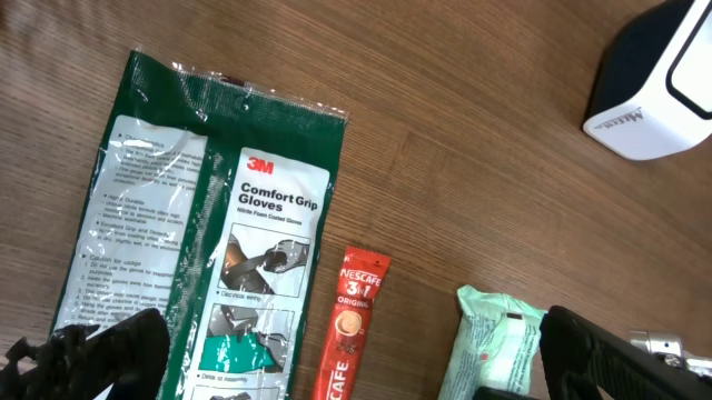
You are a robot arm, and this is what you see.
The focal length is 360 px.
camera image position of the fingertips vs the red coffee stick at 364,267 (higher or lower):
lower
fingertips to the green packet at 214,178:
0.151m
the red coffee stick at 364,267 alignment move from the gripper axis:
0.005m right, 0.077m down
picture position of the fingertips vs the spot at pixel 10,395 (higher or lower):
higher
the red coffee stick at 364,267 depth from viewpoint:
0.247m
